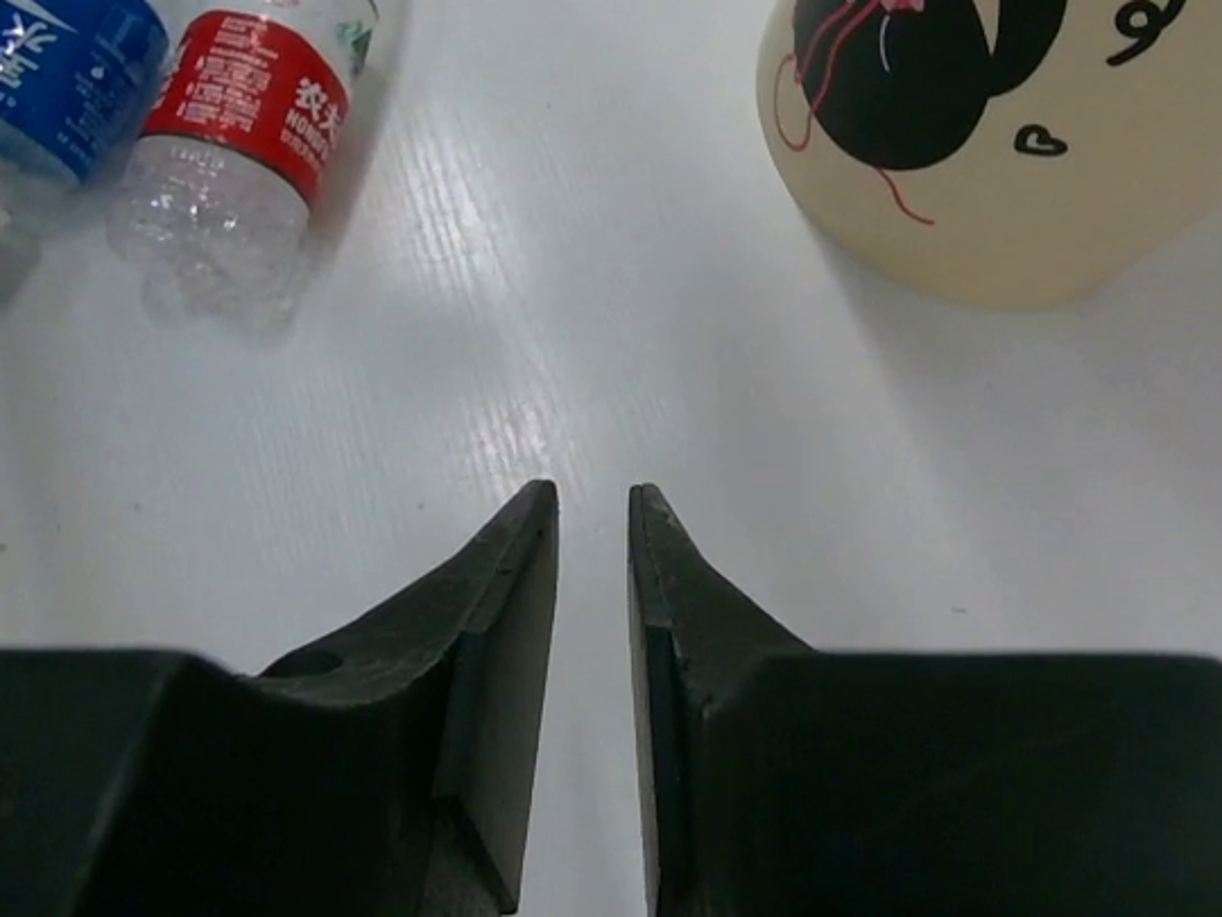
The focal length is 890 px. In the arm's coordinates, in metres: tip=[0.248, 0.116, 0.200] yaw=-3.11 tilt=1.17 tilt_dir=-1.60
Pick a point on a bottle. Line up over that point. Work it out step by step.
Bottle: at (245, 125)
Where the gripper would land: (539, 587)
Gap right in the image ~ -0.109 m
Gap up in the image ~ 0.150 m
Image right, in the arm's axes = (cos(yaw), sin(yaw)) = (cos(-3.11), sin(-3.11)) = (-1.000, -0.032)
Image up, in the arm's axes = (-sin(yaw), cos(yaw)) = (0.032, -1.000)
Move = gap right * image right + gap up * image up = -0.109 * (-1.000, -0.032) + 0.150 * (0.032, -1.000) = (0.114, -0.147) m
Goal = tip + move = (0.248, 0.116) + (0.114, -0.147) = (0.362, -0.031) m
Distance to move = sqrt(0.114**2 + (-0.147)**2) = 0.186 m
Lined up to begin with (within 0.02 m)? 0.186 >= 0.02, so no
